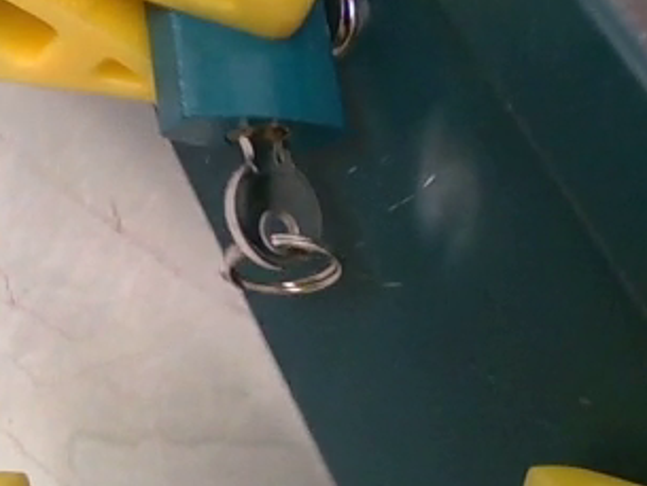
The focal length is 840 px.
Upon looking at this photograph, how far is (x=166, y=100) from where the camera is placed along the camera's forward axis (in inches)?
3.79

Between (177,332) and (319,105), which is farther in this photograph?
(177,332)

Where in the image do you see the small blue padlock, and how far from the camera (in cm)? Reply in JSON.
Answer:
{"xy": [242, 83], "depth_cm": 9.6}

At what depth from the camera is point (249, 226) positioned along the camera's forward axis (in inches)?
3.88

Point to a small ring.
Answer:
[291, 262]

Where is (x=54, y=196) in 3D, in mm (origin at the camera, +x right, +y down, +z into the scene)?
(-63, -11, 190)

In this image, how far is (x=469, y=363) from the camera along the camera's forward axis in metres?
0.12

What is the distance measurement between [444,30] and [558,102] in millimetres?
18

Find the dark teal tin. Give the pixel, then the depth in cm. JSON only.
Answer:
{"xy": [550, 325], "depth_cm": 10.7}

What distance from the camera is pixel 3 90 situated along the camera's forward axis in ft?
0.65

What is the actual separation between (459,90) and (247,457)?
0.327ft

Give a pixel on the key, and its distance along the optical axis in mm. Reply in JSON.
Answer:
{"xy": [285, 204], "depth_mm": 102}

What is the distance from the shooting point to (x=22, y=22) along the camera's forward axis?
99mm

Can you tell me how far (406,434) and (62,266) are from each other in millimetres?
90

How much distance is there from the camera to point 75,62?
0.10m

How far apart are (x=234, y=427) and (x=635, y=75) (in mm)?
117

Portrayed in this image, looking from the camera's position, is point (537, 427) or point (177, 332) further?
point (177, 332)

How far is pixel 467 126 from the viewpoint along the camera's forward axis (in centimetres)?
10.7

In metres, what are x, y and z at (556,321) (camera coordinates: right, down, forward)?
(0.029, 0.010, 0.106)

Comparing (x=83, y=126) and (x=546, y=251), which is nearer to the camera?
(x=546, y=251)

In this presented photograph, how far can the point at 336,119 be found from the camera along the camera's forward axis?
106mm
